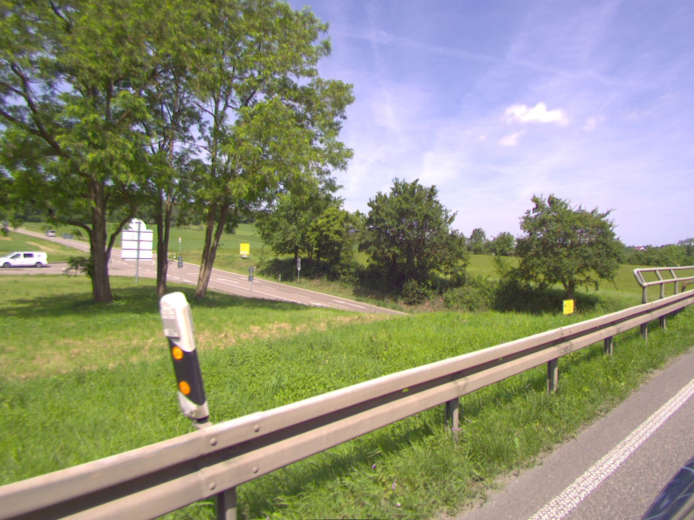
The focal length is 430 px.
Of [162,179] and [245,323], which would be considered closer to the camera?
[245,323]

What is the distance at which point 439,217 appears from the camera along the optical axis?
39993 mm

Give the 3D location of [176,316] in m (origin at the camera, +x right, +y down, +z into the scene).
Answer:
(-5.46, 1.73, 13.86)

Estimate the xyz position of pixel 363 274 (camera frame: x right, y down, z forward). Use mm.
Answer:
(1950, 1582, 49528)

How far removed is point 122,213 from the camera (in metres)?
16.3

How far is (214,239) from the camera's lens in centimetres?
2030

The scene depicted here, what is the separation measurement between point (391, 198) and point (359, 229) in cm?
642

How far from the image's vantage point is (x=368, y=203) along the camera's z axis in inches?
1722

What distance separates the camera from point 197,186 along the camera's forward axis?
16.7m

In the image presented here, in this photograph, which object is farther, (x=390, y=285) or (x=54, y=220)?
(x=390, y=285)

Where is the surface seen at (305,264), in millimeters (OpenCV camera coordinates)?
(-5421, 533, 56402)

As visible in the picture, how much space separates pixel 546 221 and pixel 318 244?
2872 cm

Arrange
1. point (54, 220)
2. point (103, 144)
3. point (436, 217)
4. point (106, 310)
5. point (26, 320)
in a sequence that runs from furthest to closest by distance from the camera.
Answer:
point (436, 217) > point (106, 310) > point (54, 220) > point (26, 320) > point (103, 144)

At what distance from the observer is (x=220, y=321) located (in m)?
13.0

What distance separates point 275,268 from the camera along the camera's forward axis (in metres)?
61.4

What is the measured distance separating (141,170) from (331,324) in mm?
8190

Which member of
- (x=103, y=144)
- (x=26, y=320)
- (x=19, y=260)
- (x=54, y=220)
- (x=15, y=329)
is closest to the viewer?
(x=15, y=329)

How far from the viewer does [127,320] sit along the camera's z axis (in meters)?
13.0

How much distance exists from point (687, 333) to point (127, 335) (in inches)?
462

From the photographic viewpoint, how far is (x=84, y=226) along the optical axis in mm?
18465

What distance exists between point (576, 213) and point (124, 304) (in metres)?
28.4

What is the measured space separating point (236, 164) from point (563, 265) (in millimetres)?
23917

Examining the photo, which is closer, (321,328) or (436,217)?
(321,328)
